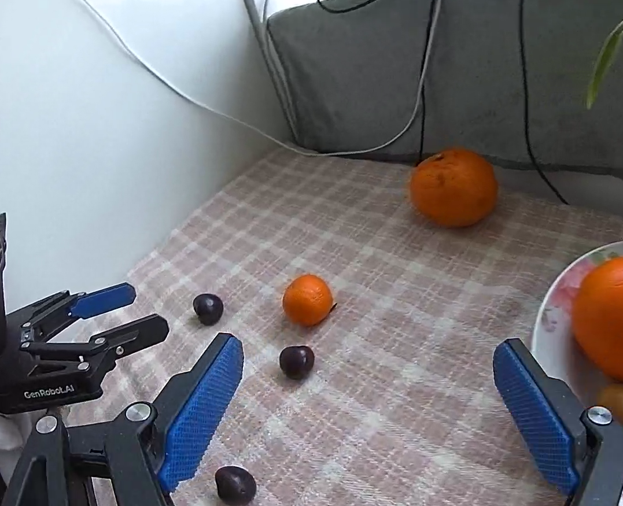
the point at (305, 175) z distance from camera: 0.437 m
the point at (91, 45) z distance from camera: 0.296 m
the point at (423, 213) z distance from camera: 0.284 m
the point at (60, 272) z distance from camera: 0.353 m
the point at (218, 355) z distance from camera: 0.104 m
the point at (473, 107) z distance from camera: 0.291 m
